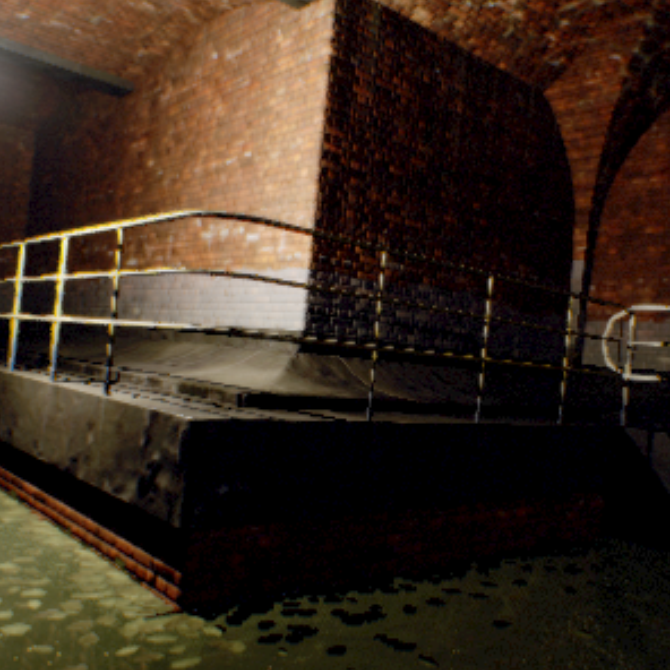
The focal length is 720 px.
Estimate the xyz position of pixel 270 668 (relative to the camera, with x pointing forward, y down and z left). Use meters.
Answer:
(4.98, 2.29, 0.41)

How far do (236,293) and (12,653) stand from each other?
4327mm

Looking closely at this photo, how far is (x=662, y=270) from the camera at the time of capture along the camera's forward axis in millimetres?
9717

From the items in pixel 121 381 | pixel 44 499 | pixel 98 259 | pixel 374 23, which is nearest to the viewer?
pixel 44 499

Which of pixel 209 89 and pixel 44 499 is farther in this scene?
pixel 209 89

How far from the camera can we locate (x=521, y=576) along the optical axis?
21.8 feet

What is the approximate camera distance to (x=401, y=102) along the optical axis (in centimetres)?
851

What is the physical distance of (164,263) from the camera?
1056 cm

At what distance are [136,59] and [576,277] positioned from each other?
24.0 ft

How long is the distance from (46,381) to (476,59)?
6.39m

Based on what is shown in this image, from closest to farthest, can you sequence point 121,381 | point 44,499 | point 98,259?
point 44,499, point 121,381, point 98,259

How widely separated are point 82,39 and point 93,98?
2.63m

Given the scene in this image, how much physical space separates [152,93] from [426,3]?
489cm

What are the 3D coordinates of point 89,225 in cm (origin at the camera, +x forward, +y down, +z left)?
(1302, -186, 407)

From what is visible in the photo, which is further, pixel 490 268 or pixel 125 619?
pixel 490 268

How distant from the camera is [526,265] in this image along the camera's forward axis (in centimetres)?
1003

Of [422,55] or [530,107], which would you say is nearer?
[422,55]

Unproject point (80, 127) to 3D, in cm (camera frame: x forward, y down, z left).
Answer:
(1383, -371, 445)

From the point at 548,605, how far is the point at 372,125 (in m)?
5.49

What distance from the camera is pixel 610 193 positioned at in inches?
414

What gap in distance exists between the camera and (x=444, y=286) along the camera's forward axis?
9051 millimetres

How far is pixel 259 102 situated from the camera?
29.2 ft

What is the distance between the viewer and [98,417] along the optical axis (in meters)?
5.71
